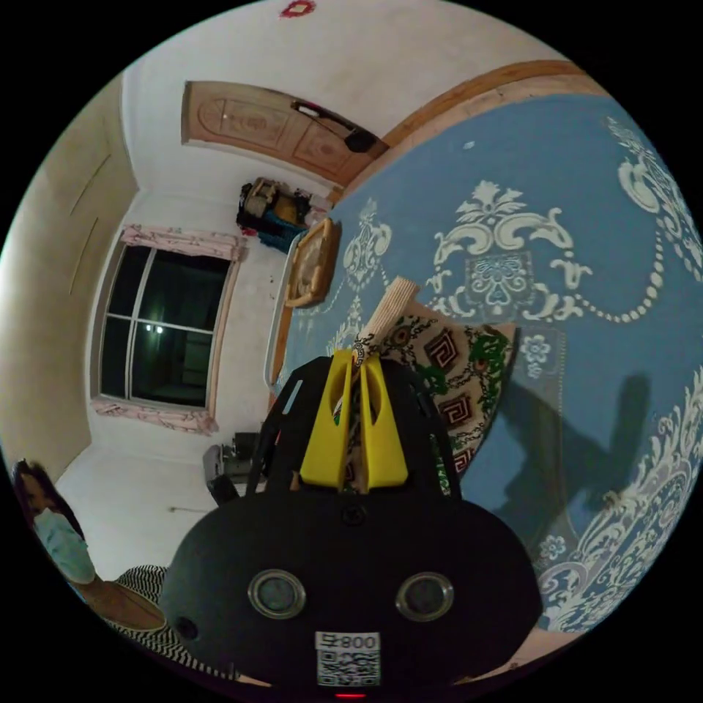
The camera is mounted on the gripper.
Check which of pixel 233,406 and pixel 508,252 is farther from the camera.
Pixel 233,406
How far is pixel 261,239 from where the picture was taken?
339 centimeters
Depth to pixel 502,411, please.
30 centimeters
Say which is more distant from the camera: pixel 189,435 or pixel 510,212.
Pixel 189,435
